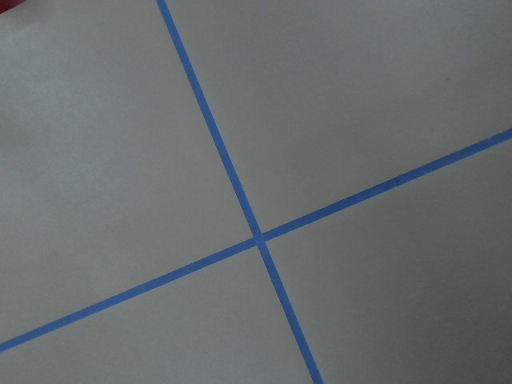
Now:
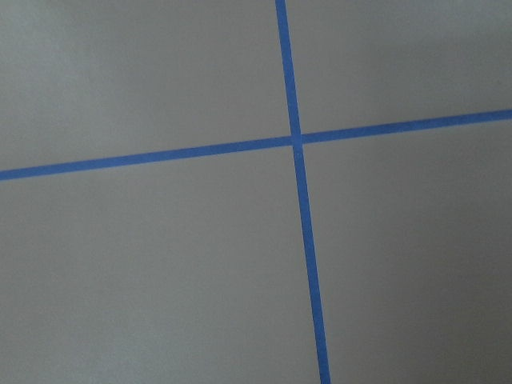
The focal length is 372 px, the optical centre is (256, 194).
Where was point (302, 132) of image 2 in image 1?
[262, 231]
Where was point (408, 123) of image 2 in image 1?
[351, 198]
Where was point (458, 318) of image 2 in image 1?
[453, 362]
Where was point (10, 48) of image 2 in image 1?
[6, 229]
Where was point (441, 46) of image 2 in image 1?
[359, 122]
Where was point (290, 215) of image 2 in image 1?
[272, 308]
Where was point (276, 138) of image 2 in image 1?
[241, 242]
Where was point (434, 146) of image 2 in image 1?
[381, 211]
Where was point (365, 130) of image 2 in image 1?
[315, 214]
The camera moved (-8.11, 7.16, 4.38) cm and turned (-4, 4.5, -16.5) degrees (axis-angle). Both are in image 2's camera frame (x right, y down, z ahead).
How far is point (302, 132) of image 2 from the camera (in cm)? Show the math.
Match in image 1: (262, 231)
Lens distortion: small
With the camera's turn undone = (262, 231) rotated by (4, -4.5, 16.5) degrees = (226, 201)
Disparity in x = 226 - 302 = -76 px
Pixels from centre = 226 - 256 = -30 px
Depth = (focal length × move right - pixels from centre × move ahead) / disparity = (372 × (-8.11) - (-30) × 4.38) / (-76) = (-3016.92 - (-131.4)) / (-76) = -2885.52 / (-76) = 38.0 cm
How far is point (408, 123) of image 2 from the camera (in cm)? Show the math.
Match in image 1: (351, 198)
Lens distortion: small
With the camera's turn undone = (351, 198) rotated by (4, -4.5, 16.5) degrees = (319, 195)
Disparity in x = 319 - 408 = -89 px
Pixels from centre = 319 - 256 = 63 px
Depth = (focal length × move right - pixels from centre × move ahead) / disparity = (372 × (-8.11) - 63 × 4.38) / (-89) = (-3016.92 - 275.94) / (-89) = -3292.86 / (-89) = 37.0 cm
